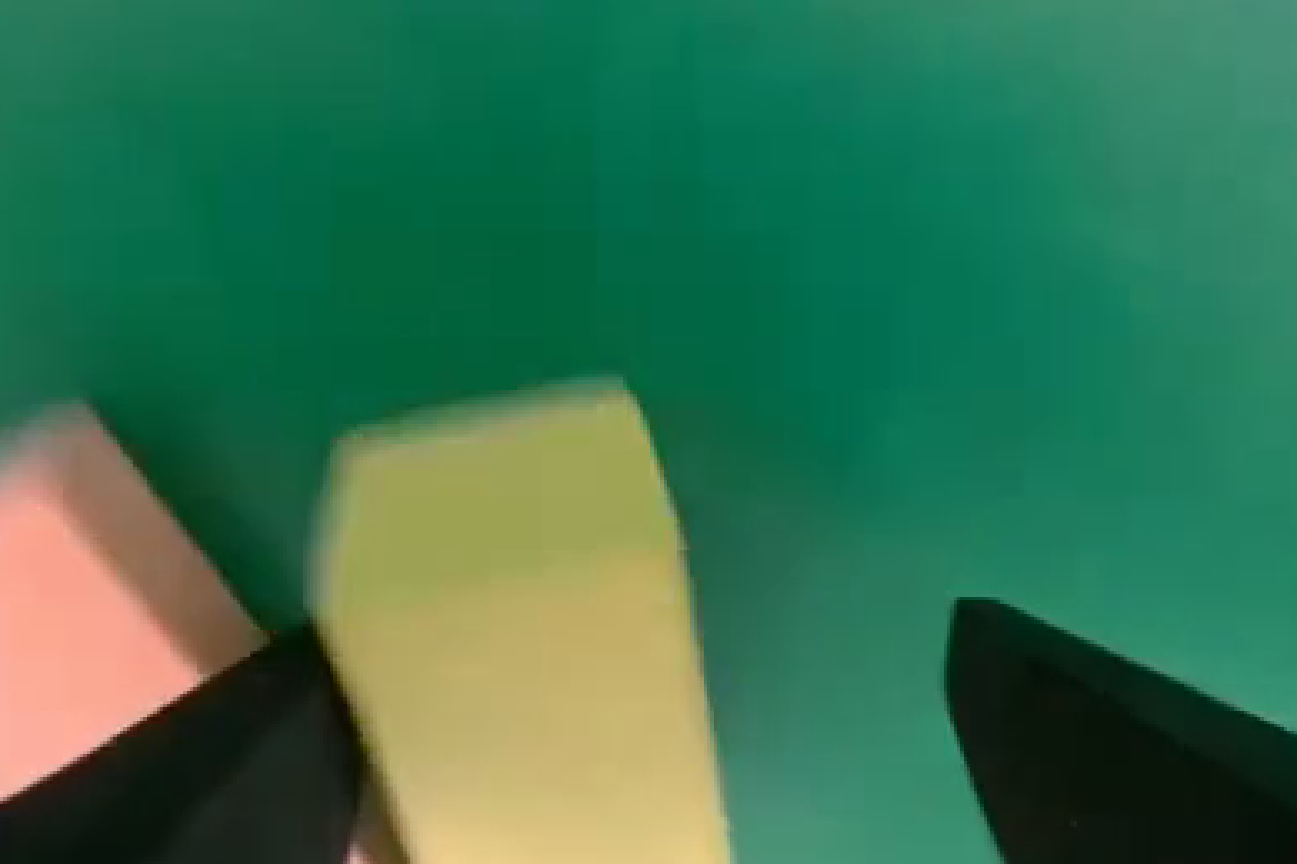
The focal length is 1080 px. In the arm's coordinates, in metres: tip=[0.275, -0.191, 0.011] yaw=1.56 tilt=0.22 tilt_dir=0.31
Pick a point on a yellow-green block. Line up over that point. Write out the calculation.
Yellow-green block: pixel (528, 705)
Where the gripper would land: (652, 654)
Gap right in the picture ≈ -0.013 m
Gap up in the picture ≈ 0.012 m (measured parallel to the ground, though from here the point appears below the landing spot)
Picture right, in the arm's axes = (cos(yaw), sin(yaw)) = (cos(1.56), sin(1.56)) = (0.011, 1.000)
Picture up, in the arm's axes = (-sin(yaw), cos(yaw)) = (-1.000, 0.011)
Move = gap right · picture right + gap up · picture up = -0.013 · (0.011, 1.000) + 0.012 · (-1.000, 0.011) = (-0.012, -0.013) m
New position = tip + move = (0.275, -0.191) + (-0.012, -0.013) = (0.263, -0.204) m
Distance to move = √((-0.012)² + (-0.013)²) = 0.018 m
Lined up before the move (within 0.02 m)? 0.018 < 0.02, so yes
